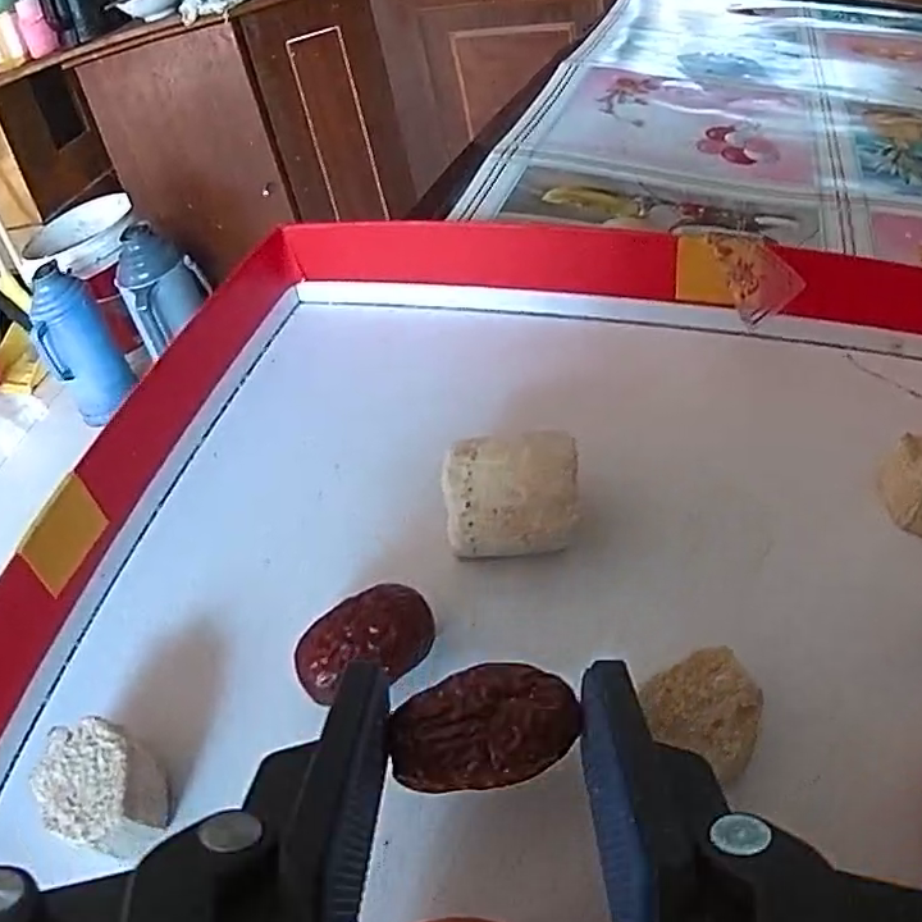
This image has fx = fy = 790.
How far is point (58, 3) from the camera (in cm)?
111.1
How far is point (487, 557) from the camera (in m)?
0.164
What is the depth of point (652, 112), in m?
0.347
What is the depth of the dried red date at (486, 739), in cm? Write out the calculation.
True span ≈ 1.9 cm
Endpoints: (469, 669), (498, 787)
Apparent span = √((498 − 469)² + (787 − 669)²) = 122 px
Depth = focal length × true span ÷ apparent span = 790 × 1.9 ÷ 122 = 12.3 cm
